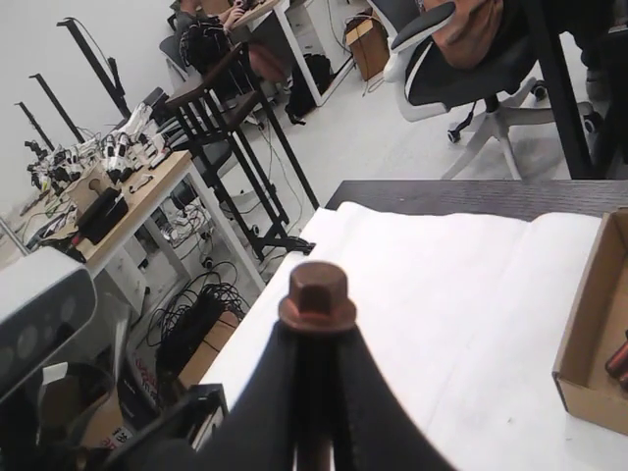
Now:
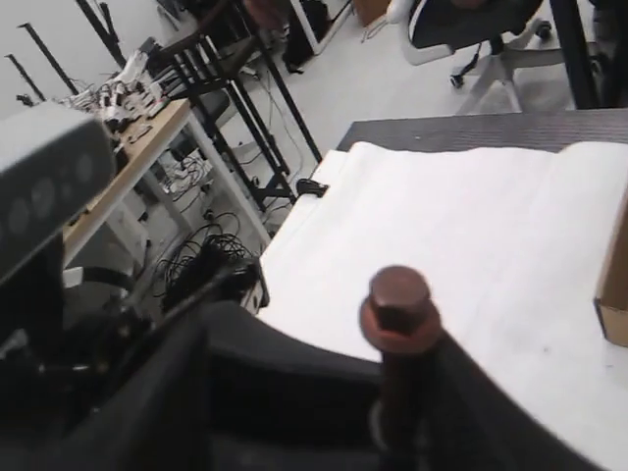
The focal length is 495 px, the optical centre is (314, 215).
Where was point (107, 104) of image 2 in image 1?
[110, 154]
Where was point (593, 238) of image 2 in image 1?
[559, 309]
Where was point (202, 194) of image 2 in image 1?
[202, 242]
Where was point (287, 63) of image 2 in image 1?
[289, 114]
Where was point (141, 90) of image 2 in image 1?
[144, 142]
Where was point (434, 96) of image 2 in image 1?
[430, 151]
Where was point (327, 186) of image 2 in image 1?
[314, 244]
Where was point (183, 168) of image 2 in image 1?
[184, 215]
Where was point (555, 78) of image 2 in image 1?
[550, 135]
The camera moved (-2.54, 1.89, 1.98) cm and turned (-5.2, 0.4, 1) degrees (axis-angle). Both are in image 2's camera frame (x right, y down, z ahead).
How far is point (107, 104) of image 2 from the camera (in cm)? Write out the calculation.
In image 1: (110, 154)
Lens distortion: small
Corrected for the turn = (110, 154) rotated by (5.2, -0.4, -1) degrees = (101, 111)
Parallax in y = 111 − 104 = 7 px, too small to triangulate
Estimated depth ≈ 170.1 cm
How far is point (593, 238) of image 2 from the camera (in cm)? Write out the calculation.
In image 1: (559, 309)
Lens distortion: small
Corrected for the turn = (559, 309) rotated by (5.2, -0.4, -1) degrees = (553, 259)
Parallax in x = 553 − 593 = -40 px
Pixels from centre = 553 − 314 = 239 px
Depth = (focal length × move right − pixels from centre × move ahead) / parallax = (495 × (-2.54) − 239 × 1.98) / (-40) = (-1257.3 − 473.22) / (-40) = -1730.52 / (-40) = 43.3 cm
